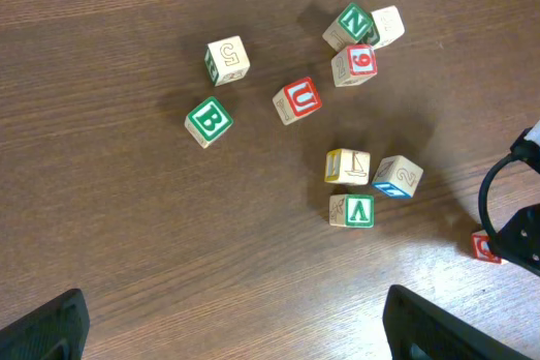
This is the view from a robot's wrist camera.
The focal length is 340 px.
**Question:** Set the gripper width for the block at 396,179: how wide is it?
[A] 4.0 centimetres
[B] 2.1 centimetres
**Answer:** [A] 4.0 centimetres

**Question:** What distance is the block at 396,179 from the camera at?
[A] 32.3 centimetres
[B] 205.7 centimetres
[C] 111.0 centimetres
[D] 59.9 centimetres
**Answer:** [A] 32.3 centimetres

